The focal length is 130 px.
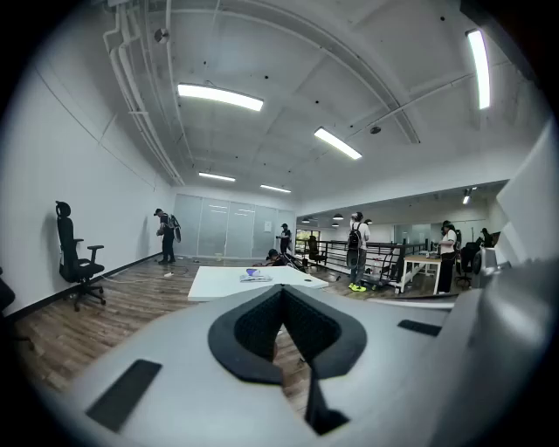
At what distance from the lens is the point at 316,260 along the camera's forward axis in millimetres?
4158

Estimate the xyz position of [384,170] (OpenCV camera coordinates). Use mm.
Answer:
(2623, -1302, 2678)

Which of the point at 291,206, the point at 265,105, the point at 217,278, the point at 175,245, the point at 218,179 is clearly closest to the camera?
the point at 217,278

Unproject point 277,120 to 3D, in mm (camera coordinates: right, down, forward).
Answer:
(-68, -2423, 2657)

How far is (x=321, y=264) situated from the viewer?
474.3cm

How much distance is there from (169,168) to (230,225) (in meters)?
2.941

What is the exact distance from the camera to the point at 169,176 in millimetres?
3723

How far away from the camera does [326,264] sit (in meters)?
4.406

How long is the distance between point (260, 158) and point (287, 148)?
3.518ft

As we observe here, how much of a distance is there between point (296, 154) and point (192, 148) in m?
3.475

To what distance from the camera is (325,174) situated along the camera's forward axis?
15.688 feet

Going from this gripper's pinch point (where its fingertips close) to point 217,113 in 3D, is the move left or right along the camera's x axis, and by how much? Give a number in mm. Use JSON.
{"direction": "left", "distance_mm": 1488}

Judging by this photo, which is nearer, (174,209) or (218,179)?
(174,209)

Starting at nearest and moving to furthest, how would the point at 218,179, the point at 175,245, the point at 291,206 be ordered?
the point at 175,245 < the point at 218,179 < the point at 291,206

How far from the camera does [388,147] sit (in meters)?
2.521

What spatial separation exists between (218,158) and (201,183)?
1.384 metres

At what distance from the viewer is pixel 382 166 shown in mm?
2735

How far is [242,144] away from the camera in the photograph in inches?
141.62

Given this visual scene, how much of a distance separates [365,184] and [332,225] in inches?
148.46

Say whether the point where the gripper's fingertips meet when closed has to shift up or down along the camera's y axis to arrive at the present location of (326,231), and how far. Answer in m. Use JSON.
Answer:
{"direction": "down", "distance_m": 0.441}

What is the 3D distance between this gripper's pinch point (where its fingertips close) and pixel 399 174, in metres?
3.729

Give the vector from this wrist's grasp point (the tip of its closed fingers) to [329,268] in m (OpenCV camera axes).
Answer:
(1.715, 1.555, 4.185)

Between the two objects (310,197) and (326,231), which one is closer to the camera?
(310,197)

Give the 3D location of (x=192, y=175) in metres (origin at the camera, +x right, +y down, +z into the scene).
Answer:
(-3.510, -1.869, 4.566)

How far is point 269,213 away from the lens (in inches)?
229.00

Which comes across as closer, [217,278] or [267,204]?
[217,278]

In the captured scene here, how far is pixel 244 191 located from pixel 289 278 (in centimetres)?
505.8
